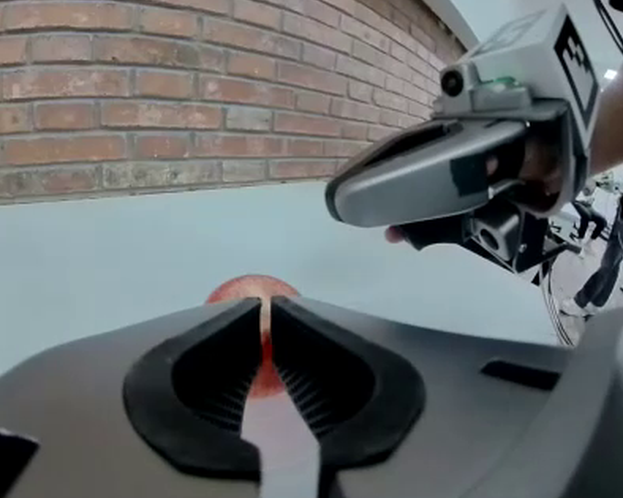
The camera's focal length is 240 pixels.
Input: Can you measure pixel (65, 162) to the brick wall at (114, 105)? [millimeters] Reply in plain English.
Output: The direct distance between pixel (65, 162) and the brick wall at (114, 105) works out to 133 mm.
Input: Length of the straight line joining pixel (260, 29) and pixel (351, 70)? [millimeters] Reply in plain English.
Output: As the crow flies, pixel (260, 29) to pixel (351, 70) is 297 mm.
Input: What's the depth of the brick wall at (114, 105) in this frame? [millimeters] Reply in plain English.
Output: From the viewpoint of this photo, the brick wall at (114, 105) is 265 mm away.
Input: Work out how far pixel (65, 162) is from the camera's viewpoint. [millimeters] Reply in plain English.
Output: Pixel (65, 162) has a depth from the camera of 256 mm.
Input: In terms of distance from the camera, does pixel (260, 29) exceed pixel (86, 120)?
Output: Yes
